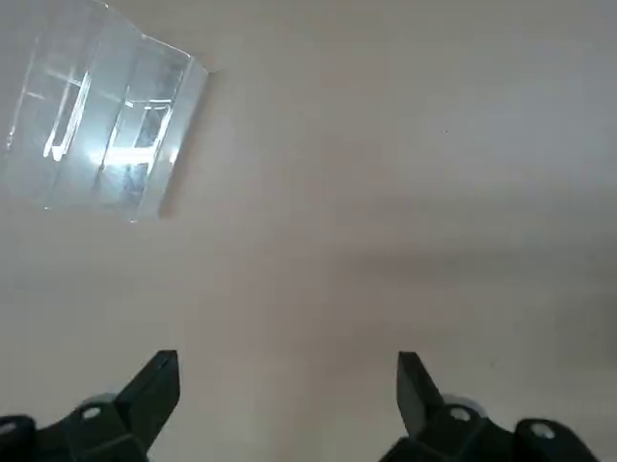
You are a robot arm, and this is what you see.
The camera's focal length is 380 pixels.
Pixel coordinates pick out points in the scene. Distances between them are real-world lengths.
Q1. what is distance between pixel (x=602, y=180) and pixel (x=153, y=372)
A1. About 67.9 cm.

Q2. What distance is pixel (x=435, y=188) from the camera at?
A2. About 56.9 cm.

Q3. Find the real distance, not the image one, between pixel (x=486, y=303) and pixel (x=201, y=358).
A3. About 47.0 cm.

